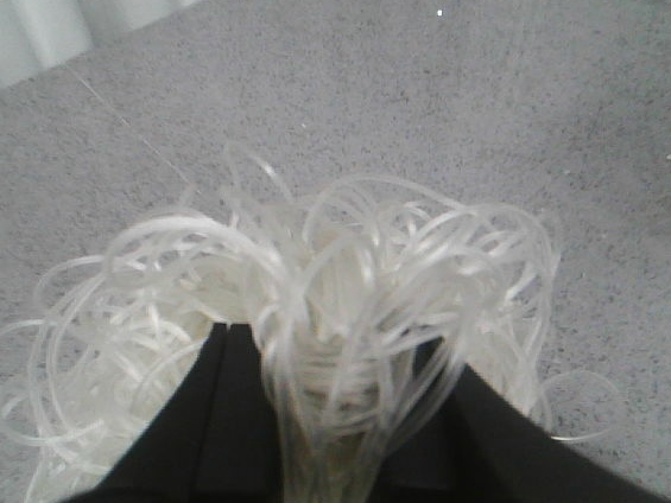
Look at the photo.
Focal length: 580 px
[request] I'd like the distance from the camera to point column 592, row 231. No need to be exact.
[reply] 344 mm.
[request] Tell me: point column 244, row 299 or point column 134, row 63, which is nearer the camera?
[reply] Point column 244, row 299.
[request] Say whether point column 590, row 189 sits closer to the lens than point column 436, row 344 does. True or false?
[reply] False.
